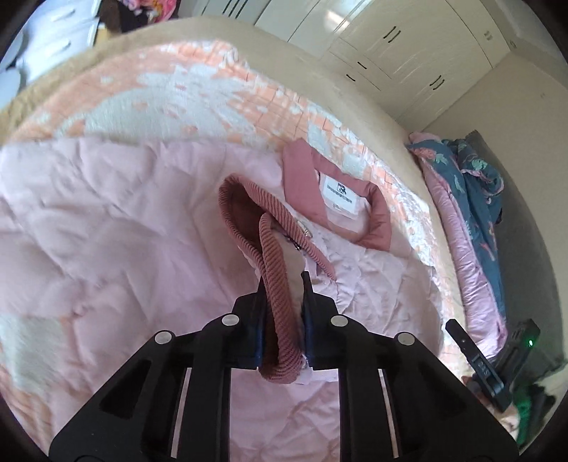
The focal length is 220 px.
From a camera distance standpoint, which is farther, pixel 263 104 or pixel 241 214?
pixel 263 104

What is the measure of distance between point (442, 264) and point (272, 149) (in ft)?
2.048

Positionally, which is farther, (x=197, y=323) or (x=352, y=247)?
(x=352, y=247)

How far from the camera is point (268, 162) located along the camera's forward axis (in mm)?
274

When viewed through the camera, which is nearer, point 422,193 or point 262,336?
point 262,336

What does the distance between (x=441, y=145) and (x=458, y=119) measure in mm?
1530

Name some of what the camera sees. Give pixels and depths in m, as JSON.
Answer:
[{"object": "white label", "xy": [340, 194], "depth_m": 0.347}, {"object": "large pale pink quilted jacket", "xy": [117, 248], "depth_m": 0.130}, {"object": "ribbed dark pink sleeve cuff", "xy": [277, 277], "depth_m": 0.094}]

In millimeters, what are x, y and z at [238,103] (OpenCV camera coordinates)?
(-87, -233, 361)

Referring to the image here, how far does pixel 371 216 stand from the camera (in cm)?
36.4

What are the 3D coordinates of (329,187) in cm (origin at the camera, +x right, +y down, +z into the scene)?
(7.2, -6.2, 33.8)

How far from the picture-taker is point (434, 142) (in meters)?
1.064

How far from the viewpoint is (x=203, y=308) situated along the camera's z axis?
0.157 m

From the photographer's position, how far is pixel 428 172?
939 mm

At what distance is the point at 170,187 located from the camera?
0.183m

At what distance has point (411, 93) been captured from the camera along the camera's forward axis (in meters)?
1.903

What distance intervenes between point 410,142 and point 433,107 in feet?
4.638

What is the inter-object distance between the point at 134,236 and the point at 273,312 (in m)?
0.130

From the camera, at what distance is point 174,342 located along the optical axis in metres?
0.064
